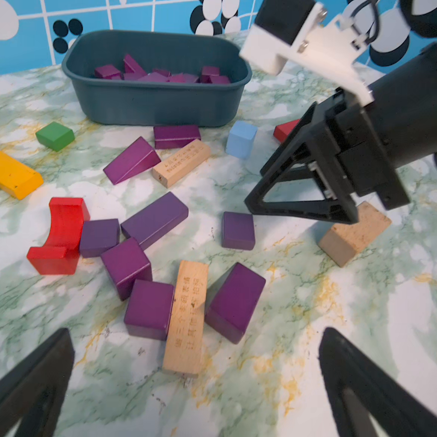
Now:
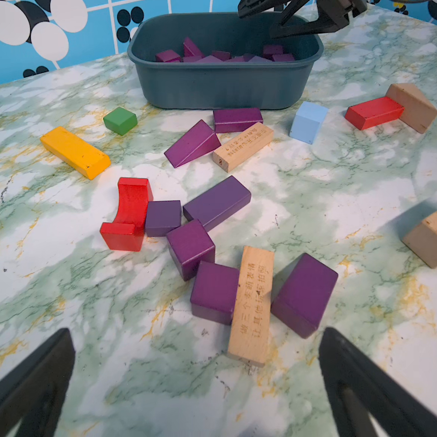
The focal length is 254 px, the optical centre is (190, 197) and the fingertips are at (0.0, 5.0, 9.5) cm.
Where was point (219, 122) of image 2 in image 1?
[159, 139]
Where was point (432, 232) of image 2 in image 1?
[338, 236]
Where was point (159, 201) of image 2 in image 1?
[95, 221]
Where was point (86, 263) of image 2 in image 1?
[12, 292]
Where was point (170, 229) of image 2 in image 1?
[105, 249]
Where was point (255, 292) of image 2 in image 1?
[190, 305]
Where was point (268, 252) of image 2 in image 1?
[203, 264]
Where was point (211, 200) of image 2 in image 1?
[150, 216]
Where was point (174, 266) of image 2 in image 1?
[110, 287]
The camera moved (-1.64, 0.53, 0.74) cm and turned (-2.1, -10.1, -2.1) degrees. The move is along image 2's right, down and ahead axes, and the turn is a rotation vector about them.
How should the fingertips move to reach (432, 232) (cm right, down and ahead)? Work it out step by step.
Same point in image 1: (338, 236)
Lens distortion: small
Without the rotation = (338, 236) rotated by (2.1, 10.1, 2.1) degrees = (403, 238)
Shift in x = 403 - 432 = -29 px
Pixels from centre = 403 - 190 = 213 px
Depth = (focal length * move right - pixels from centre * move ahead) / shift = (254 * (-1.64) - 213 * 0.74) / (-29) = (-416.56 - 157.62) / (-29) = -574.18 / (-29) = 19.8 cm
Right of the camera = (x - centre x) * depth / focal length = (432 - 190) * 19.8 / 254 = 18.9 cm
Down from the camera = (y - centre y) * depth / focal length = (232 - 197) * 19.8 / 254 = 2.7 cm
Offset = (right, down, depth) - fingertips = (18.9, 2.7, 19.8) - (0.0, 5.0, 9.5) = (18.9, -2.3, 10.3) cm
Between the fingers? no
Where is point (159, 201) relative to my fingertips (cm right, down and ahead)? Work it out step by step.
Same point in image 1: (95, 221)
Lens distortion: small
Without the rotation = (95, 221) rotated by (2.1, 10.1, 2.1) degrees = (143, 208)
Shift in x = 143 - 159 = -16 px
Pixels from centre = 143 - 190 = -47 px
Depth = (focal length * move right - pixels from centre * move ahead) / shift = (254 * (-1.64) - (-47) * 0.74) / (-16) = (-416.56 - (-34.78)) / (-16) = -381.78 / (-16) = 23.9 cm
Right of the camera = (x - centre x) * depth / focal length = (159 - 190) * 23.9 / 254 = -2.9 cm
Down from the camera = (y - centre y) * depth / focal length = (201 - 197) * 23.9 / 254 = 0.4 cm
Offset = (right, down, depth) - fingertips = (-2.9, 0.4, 23.9) - (0.0, 5.0, 9.5) = (-2.9, -4.6, 14.4) cm
Between the fingers? no
